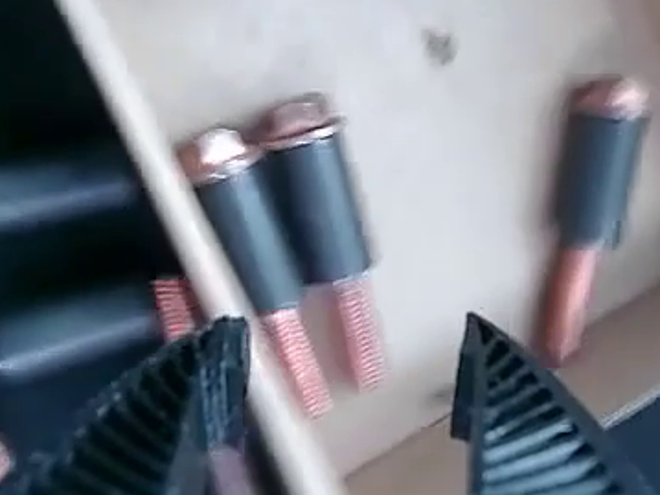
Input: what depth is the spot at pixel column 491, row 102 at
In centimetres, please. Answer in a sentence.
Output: The range from the camera to the spot at pixel column 491, row 102 is 25.1 cm.
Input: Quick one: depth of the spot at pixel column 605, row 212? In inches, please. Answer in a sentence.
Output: The z-distance from the camera to the spot at pixel column 605, row 212 is 10.0 in.
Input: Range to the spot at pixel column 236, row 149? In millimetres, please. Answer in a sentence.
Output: The spot at pixel column 236, row 149 is at a depth of 210 mm.
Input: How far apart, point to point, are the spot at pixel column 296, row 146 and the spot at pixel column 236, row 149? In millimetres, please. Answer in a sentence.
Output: The spot at pixel column 296, row 146 and the spot at pixel column 236, row 149 sit about 16 mm from each other.
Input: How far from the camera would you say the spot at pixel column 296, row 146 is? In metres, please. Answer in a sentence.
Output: The range from the camera to the spot at pixel column 296, row 146 is 0.214 m.
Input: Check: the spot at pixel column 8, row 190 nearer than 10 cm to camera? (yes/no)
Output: No.
